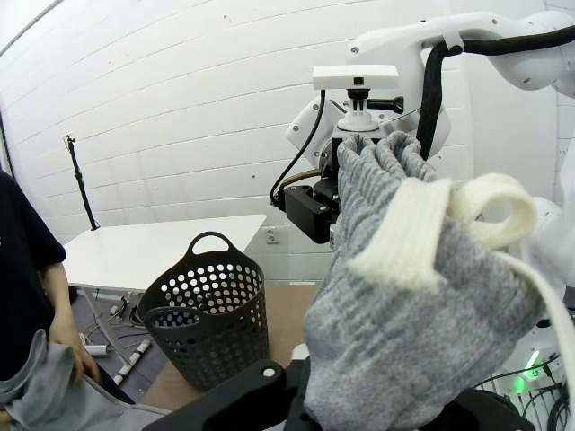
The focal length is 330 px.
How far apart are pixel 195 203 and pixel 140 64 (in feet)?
3.166

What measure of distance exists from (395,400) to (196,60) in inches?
76.03

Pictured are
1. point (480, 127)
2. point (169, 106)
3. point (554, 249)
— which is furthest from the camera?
point (169, 106)

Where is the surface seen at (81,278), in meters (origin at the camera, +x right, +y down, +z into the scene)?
(-0.829, 0.239, 1.117)

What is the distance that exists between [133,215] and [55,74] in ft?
4.288

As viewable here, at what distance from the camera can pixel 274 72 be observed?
5.260 ft

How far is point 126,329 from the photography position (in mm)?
2163

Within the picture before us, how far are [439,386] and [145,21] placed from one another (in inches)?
85.99

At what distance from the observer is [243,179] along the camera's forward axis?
1851mm

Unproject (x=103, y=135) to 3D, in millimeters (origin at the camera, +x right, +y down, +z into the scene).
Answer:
(-1267, -587, 1956)

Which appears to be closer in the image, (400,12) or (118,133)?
(400,12)

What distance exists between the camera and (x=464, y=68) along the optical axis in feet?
4.414

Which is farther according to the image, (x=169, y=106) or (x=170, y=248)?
(x=169, y=106)

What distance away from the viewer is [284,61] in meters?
1.572

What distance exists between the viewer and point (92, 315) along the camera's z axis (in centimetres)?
234.5

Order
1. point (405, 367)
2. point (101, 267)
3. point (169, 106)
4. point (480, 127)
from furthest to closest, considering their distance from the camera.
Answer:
point (169, 106), point (480, 127), point (101, 267), point (405, 367)

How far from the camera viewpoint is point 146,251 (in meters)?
1.266

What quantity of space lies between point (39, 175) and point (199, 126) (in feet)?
5.622

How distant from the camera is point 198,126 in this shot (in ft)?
5.885

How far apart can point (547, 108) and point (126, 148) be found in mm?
2590

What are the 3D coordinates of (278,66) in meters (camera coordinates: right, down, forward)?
(-0.044, -0.808, 1.589)

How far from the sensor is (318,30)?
1.479m
